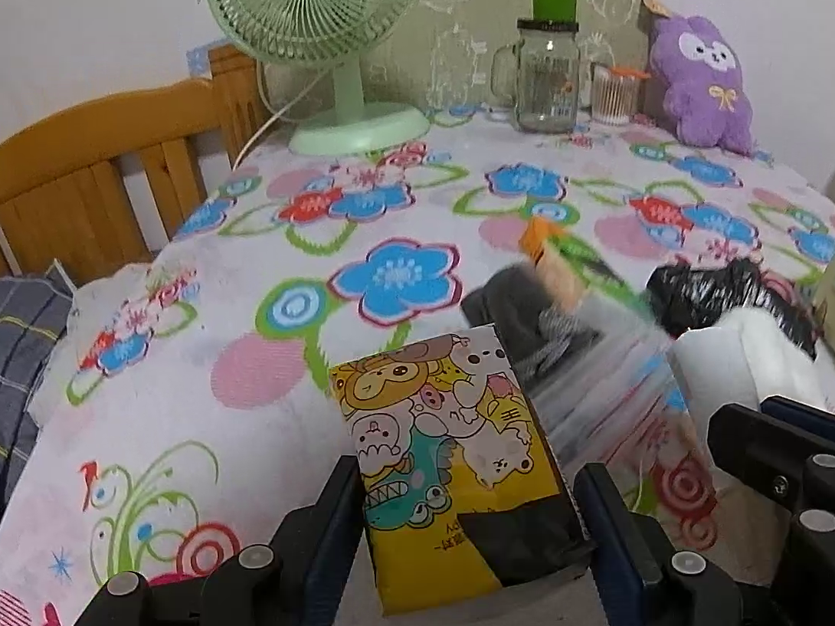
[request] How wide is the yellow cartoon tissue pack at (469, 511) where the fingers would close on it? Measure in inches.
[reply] 1.7 inches.
